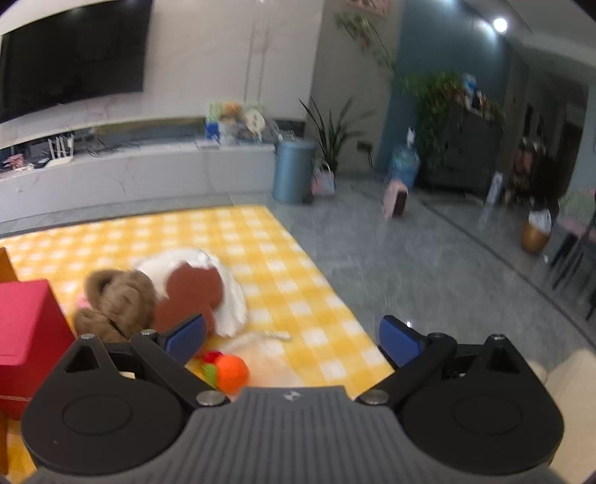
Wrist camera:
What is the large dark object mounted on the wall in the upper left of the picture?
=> It is a flat-screen television.
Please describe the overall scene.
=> The photo shows an indoor living area with a grey floor and a long, low ledge along the far wall. In the foreground, a yellow-and-white checked surface holds soft brown items, a red box and a small orange object. A dark gripper with blue pads extends into view from the bottom edge.
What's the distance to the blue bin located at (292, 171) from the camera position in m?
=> 1.68 meters
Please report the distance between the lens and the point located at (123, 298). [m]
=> 0.29 meters
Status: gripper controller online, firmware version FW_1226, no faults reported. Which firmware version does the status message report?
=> FW_1226
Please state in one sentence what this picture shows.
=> The picture shows a gripper in front of a yellow checked surface with soft toy-like objects on it, in a living room with plants and household items in the background.
